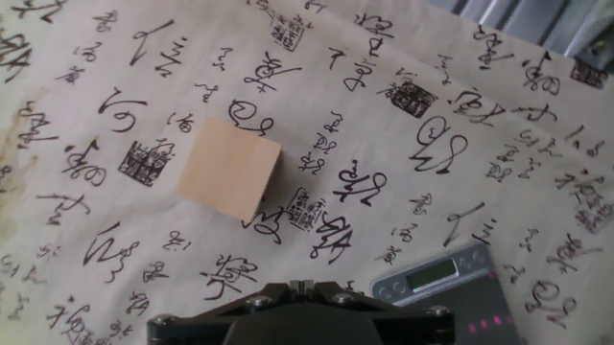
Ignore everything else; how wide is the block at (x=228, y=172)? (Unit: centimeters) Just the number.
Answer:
6.0
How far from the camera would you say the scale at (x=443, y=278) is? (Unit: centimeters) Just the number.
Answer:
35.2
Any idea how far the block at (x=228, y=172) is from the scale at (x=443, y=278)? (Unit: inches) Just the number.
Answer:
7.6
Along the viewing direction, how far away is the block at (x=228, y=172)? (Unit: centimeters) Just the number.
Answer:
31.4
